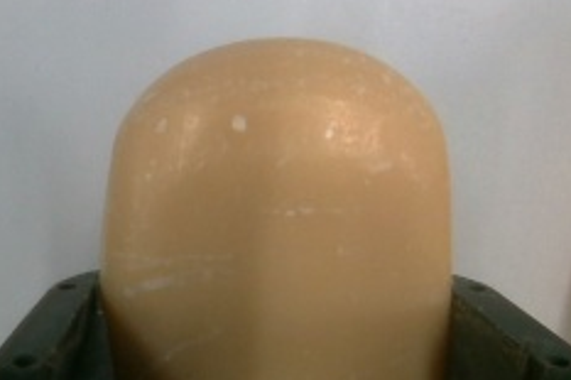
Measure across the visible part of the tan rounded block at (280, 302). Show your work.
Actual size ≈ 5.5 cm
Endpoints: (104, 302), (447, 302)
Size in the image = 447 - 104 = 343 px
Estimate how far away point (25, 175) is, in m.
0.152
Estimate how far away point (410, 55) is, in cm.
13.9
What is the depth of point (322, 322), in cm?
7.8
